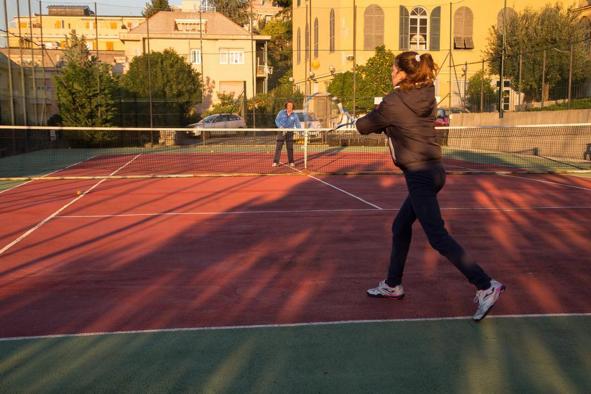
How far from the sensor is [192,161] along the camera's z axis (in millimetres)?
20888

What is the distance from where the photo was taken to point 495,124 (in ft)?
84.9

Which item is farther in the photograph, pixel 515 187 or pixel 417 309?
pixel 515 187

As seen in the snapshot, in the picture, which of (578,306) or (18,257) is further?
(18,257)

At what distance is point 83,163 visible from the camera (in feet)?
65.9

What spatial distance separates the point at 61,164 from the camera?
1973cm

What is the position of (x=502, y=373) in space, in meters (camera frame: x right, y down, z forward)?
(1.18, 1.00, 3.65)

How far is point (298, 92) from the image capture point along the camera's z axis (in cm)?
3835

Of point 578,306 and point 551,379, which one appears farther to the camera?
point 578,306

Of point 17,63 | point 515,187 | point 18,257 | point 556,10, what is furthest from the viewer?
point 556,10

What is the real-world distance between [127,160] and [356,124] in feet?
58.1

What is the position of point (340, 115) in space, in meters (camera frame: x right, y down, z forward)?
(2.16, -3.86, 30.47)

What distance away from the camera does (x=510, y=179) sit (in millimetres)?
14794

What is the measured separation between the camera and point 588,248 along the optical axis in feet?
23.5

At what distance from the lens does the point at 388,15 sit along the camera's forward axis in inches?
1526

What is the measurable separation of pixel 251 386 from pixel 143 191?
384 inches

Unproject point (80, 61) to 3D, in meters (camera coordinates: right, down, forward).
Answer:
(-10.56, -6.65, 31.60)

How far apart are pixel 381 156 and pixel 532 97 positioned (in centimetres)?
879

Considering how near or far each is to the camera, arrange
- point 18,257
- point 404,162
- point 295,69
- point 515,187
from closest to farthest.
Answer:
point 404,162
point 18,257
point 515,187
point 295,69

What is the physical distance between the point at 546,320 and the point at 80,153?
22.2 m

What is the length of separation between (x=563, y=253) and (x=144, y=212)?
6138 mm

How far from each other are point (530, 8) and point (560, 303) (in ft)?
118

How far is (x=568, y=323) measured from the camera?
4529 mm
